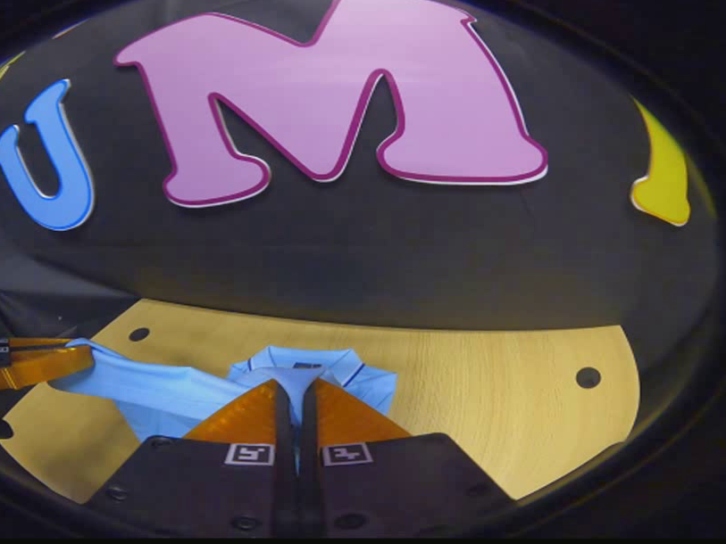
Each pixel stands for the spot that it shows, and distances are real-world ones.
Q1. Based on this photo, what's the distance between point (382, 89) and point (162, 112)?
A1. 8.0 inches

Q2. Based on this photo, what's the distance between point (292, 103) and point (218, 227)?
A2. 7.7 inches

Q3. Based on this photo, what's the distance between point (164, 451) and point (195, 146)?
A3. 10.8 inches

